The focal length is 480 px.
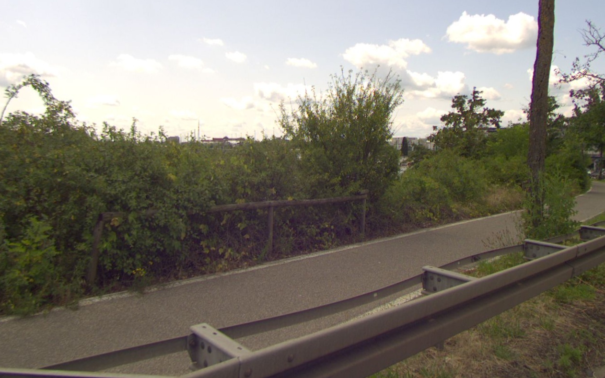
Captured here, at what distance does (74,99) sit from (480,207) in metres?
10.0

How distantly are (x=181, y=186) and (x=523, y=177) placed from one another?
669 inches

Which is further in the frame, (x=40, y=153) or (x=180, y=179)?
(x=180, y=179)

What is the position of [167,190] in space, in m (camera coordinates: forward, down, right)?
(5.07, 0.01, -1.46)

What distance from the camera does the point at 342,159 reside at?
27.1ft

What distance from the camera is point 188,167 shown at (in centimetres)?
559

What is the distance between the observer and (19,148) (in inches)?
189

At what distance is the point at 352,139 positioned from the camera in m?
8.42

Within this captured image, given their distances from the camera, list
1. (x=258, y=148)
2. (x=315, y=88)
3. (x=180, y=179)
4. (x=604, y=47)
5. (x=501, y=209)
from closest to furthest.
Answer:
(x=180, y=179)
(x=258, y=148)
(x=315, y=88)
(x=501, y=209)
(x=604, y=47)

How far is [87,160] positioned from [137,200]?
0.67 meters

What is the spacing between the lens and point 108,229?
458 cm

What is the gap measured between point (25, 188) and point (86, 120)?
209cm

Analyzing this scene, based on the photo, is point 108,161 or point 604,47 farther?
point 604,47

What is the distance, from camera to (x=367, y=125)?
864 centimetres

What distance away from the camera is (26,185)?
14.4 feet

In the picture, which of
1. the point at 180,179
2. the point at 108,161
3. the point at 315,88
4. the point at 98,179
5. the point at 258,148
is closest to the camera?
the point at 98,179

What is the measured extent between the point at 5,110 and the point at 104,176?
2027 millimetres

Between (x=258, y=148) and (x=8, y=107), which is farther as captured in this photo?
(x=258, y=148)

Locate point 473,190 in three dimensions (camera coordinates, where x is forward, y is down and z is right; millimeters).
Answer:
(12741, 17, 4418)

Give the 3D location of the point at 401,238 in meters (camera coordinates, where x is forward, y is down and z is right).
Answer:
(8.43, 0.81, 1.69)

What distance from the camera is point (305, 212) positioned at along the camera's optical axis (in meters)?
8.44

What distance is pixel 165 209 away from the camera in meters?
4.92

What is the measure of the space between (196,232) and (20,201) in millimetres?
2861
